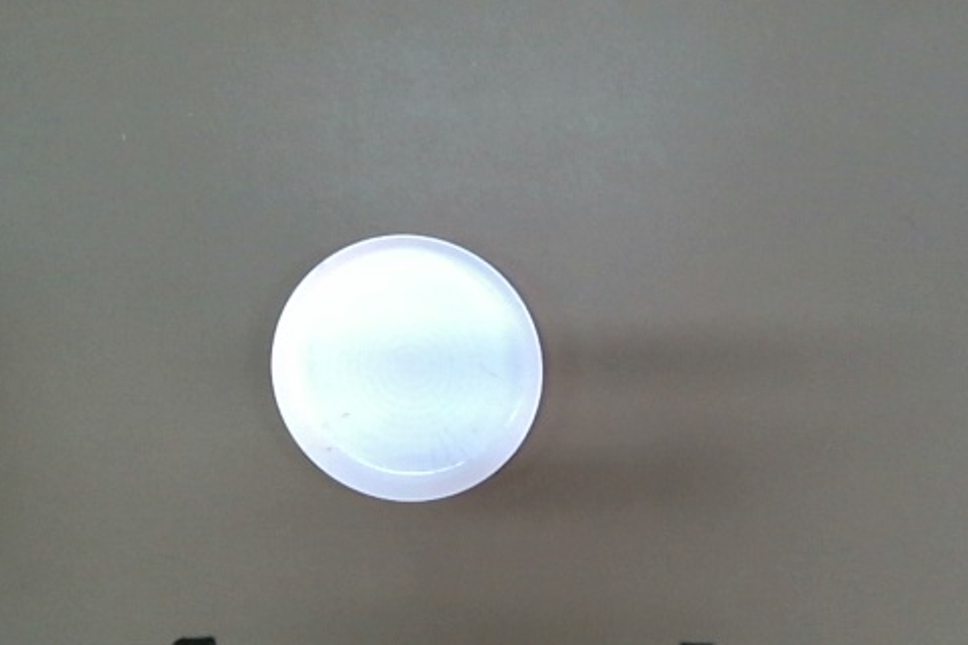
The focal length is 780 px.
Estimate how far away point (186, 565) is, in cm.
58.4
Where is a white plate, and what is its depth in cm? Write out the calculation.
Position in the image: (406, 365)
Endpoints: (271, 367), (543, 367)
Span in pixels = 543 - 271 = 272 px
Physical span ≈ 18.7 cm
Depth = focal length × physical span / span in pixels = 780 × 18.7 / 272 = 53.6 cm
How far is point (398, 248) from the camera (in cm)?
52.5
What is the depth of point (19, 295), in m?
0.546
